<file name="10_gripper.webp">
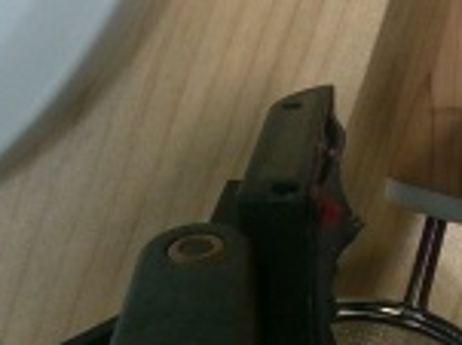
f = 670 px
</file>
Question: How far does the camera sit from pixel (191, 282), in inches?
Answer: 2.7 in.

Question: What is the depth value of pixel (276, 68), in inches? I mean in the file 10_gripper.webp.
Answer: 5.0 in.

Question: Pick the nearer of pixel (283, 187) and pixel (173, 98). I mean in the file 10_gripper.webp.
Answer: Pixel (283, 187).

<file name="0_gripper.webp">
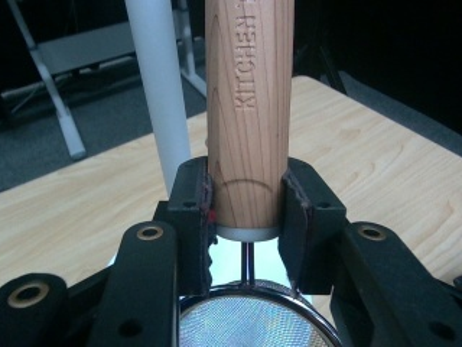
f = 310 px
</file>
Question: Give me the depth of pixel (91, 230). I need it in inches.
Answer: 14.5 in.

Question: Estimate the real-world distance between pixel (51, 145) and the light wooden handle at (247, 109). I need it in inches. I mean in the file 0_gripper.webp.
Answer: 64.4 in.

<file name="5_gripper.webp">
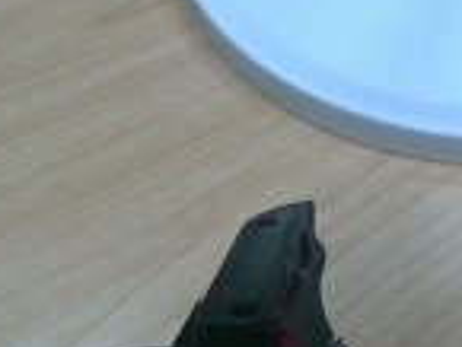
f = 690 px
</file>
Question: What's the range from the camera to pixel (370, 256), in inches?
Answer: 7.2 in.

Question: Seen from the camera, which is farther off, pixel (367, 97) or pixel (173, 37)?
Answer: Pixel (173, 37).

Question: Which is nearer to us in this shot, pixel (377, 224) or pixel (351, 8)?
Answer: Pixel (377, 224).

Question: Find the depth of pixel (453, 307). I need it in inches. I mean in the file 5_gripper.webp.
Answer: 6.7 in.

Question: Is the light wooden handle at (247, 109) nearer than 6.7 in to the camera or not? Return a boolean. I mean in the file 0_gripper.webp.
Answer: True

